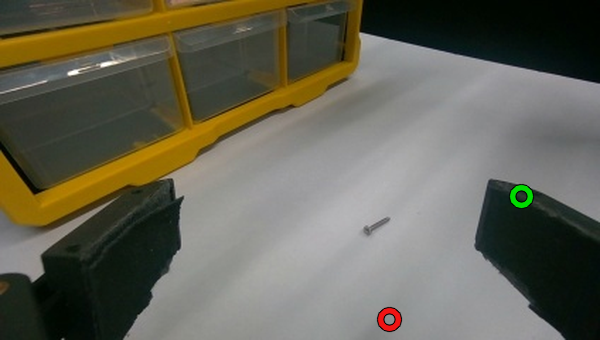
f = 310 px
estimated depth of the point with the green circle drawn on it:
63 mm
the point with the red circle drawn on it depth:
168 mm
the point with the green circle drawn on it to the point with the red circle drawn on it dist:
129 mm
